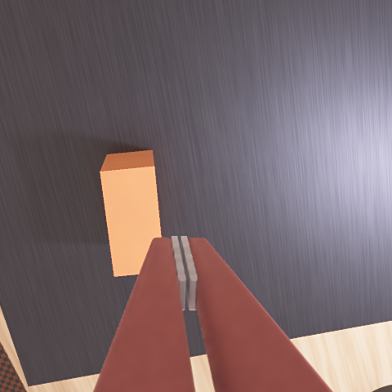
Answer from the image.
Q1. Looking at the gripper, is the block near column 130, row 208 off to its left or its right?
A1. left

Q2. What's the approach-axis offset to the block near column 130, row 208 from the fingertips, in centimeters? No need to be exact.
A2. about 17 cm

